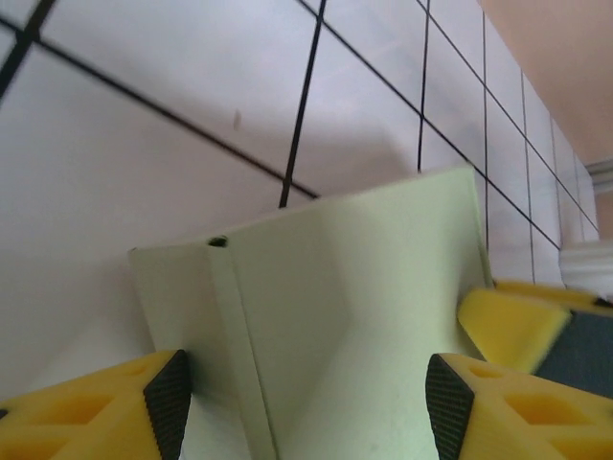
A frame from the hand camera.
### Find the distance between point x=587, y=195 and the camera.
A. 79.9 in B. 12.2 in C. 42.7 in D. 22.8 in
D. 22.8 in

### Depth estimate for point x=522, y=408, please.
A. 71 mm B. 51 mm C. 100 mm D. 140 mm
A. 71 mm

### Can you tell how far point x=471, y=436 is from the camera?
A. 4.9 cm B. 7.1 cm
B. 7.1 cm

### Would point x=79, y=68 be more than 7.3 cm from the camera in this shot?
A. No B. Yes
B. Yes

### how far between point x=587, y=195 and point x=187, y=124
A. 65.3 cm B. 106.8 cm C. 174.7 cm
A. 65.3 cm

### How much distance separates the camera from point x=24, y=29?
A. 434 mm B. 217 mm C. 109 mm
C. 109 mm

